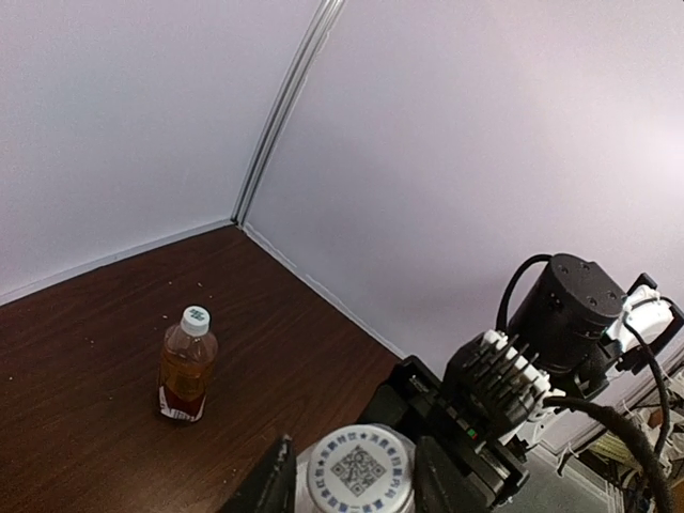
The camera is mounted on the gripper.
What is the direct line distance between pixel x=453, y=274 and pixel x=591, y=493 in millimeters? Use a full sentence.
Answer: Pixel x=591, y=493 lies at a distance from pixel x=453, y=274 of about 666 mm.
Depth of the amber bottle near x=187, y=369 from the viewer in millimeters? Use a full sentence.
Answer: The amber bottle near x=187, y=369 sits 364 mm from the camera.
Give me the range from the camera to pixel x=591, y=493. Give it in millimeters. Use a full sentence.
Answer: From where the picture was taken, pixel x=591, y=493 is about 626 mm away.
